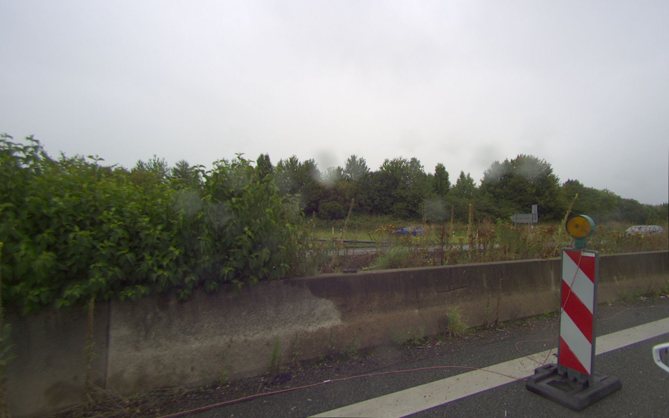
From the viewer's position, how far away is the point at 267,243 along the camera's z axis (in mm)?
3286

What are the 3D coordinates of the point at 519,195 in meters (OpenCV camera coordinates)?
(29.69, -2.44, 55.86)

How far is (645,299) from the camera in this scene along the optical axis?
20.1 feet

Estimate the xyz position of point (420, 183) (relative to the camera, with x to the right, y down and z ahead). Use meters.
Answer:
(13.85, -4.56, 57.16)

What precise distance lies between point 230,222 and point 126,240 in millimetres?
848

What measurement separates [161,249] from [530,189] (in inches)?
2421

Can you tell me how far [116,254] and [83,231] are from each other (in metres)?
0.30

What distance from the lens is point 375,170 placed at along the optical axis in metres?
59.2

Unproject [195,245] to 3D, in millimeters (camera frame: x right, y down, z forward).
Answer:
(-1150, 263, 2781)

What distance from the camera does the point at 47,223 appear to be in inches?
102

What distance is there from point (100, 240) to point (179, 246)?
0.59m

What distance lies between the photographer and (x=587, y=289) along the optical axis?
19.5ft

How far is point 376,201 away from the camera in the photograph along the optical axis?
189 feet

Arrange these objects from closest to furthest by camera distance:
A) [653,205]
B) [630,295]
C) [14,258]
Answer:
[14,258]
[630,295]
[653,205]

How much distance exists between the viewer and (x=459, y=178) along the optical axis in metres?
63.5

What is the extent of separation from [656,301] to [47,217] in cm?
853

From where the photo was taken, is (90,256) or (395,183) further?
(395,183)

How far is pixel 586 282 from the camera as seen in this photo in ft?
20.0

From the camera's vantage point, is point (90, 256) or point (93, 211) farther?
point (93, 211)

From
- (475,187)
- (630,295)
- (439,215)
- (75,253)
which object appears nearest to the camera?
(75,253)

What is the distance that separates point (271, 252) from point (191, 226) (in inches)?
30.8

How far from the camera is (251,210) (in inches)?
134

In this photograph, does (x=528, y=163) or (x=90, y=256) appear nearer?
(x=90, y=256)
